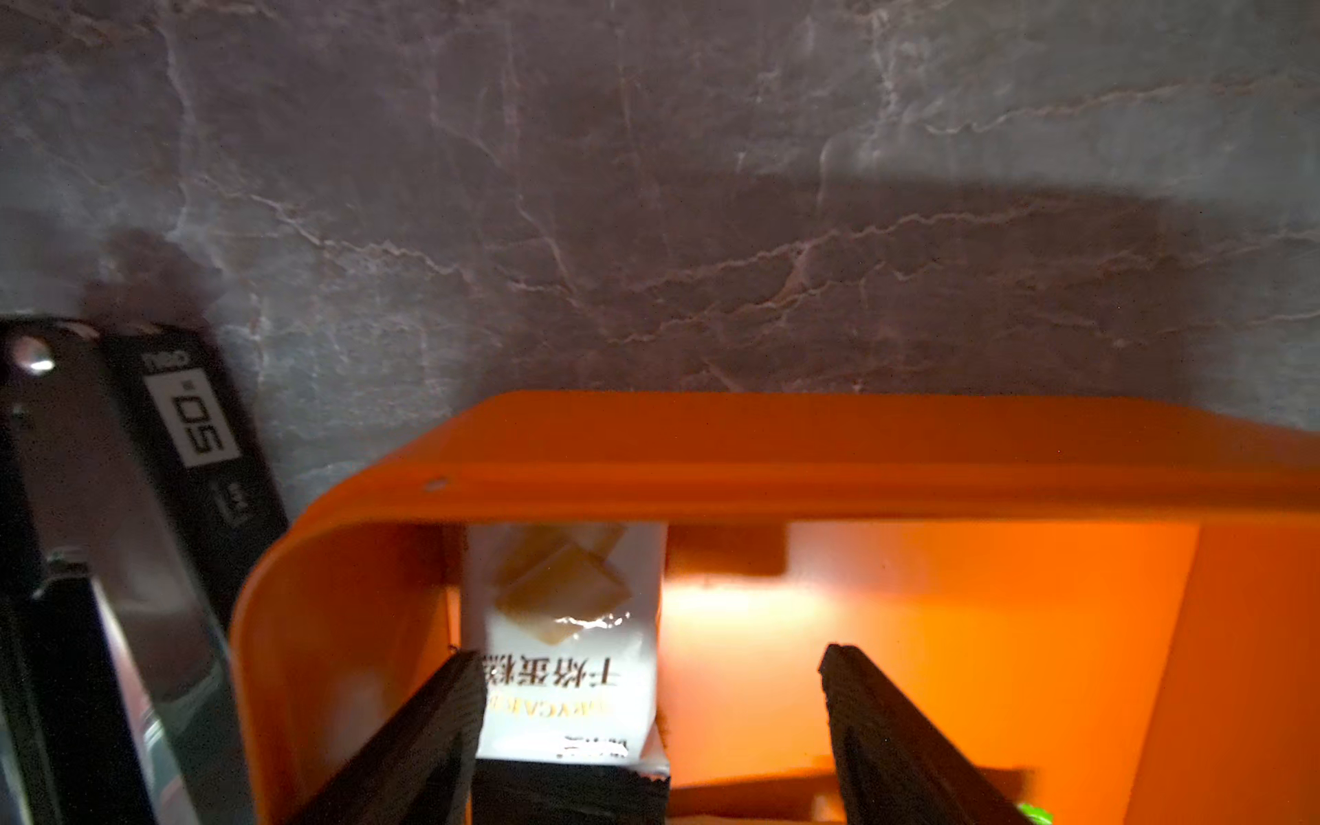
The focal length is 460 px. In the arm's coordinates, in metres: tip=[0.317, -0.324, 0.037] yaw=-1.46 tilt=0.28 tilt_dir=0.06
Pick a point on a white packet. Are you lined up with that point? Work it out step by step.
White packet: pixel (561, 586)
Going straight down, the gripper lands at: (654, 646)
Error right in the image ≈ -0.020 m
Error up in the image ≈ 0.015 m
Image right, in the arm's axes = (cos(yaw), sin(yaw)) = (cos(-1.46), sin(-1.46)) = (0.111, -0.994)
Image up, in the arm's axes = (-sin(yaw), cos(yaw)) = (0.994, 0.111)
Move = error right × image right + error up × image up = -0.020 × (0.111, -0.994) + 0.015 × (0.994, 0.111) = (0.013, 0.022) m
New position = tip + move = (0.317, -0.324) + (0.013, 0.022) = (0.330, -0.302) m
Length of the move = √(0.013² + 0.022²) = 0.026 m
Lined up (within 0.02 m)? 0.026 ≥ 0.02, so no
